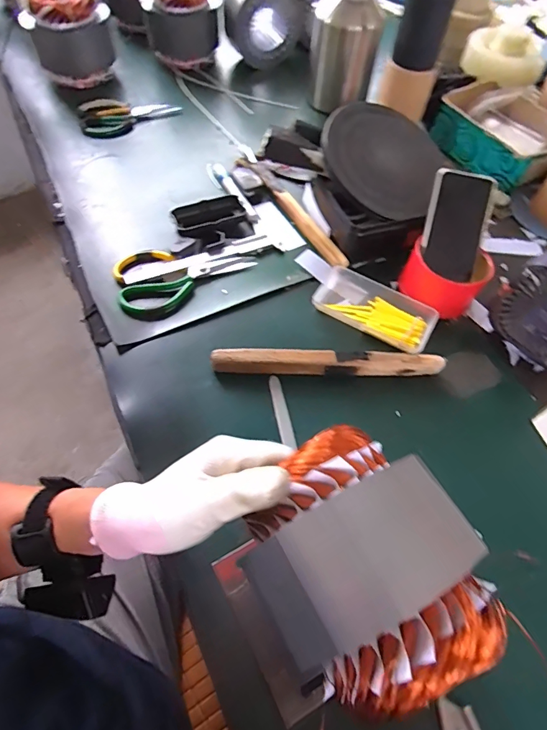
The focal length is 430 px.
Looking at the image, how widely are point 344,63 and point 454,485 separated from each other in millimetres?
781

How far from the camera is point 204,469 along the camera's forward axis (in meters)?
0.288

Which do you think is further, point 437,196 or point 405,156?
point 405,156

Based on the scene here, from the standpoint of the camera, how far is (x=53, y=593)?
1.093 feet

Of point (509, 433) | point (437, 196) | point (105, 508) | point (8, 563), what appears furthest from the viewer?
point (437, 196)

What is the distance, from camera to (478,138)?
2.411 feet

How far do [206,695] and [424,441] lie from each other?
0.414 meters

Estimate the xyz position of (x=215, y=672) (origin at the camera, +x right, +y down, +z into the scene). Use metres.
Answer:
(-0.073, 0.386, 0.534)

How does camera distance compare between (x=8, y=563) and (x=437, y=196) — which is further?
(x=437, y=196)

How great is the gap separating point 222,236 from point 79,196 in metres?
0.255

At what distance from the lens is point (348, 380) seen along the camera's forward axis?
527mm

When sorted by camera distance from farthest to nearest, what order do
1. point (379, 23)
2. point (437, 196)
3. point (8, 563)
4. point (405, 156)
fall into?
point (379, 23) > point (405, 156) > point (437, 196) > point (8, 563)

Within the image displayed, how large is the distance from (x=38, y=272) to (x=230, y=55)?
1.120m

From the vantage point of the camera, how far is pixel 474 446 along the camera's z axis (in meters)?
0.491

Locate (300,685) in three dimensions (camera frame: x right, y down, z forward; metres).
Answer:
(0.022, 0.259, 0.344)

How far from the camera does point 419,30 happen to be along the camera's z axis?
26.01 inches

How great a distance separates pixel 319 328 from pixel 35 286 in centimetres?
133.2

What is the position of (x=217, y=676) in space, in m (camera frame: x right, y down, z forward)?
(-0.070, 0.389, 0.533)

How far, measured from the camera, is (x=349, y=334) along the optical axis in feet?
1.886

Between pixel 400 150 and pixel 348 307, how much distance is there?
26.0 centimetres

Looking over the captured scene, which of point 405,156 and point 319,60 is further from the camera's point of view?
point 319,60

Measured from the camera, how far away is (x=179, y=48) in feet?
3.102

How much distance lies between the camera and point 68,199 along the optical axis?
0.671 meters
